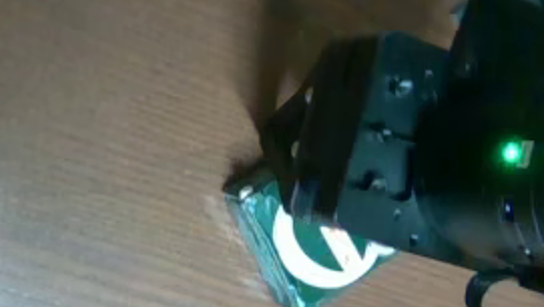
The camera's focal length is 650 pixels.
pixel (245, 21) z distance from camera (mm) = 302
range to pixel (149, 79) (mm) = 280
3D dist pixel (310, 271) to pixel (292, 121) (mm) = 70
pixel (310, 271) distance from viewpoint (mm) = 300
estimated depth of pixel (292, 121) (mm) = 278
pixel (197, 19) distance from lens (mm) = 290
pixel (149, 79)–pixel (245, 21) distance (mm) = 54
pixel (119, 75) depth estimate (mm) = 273
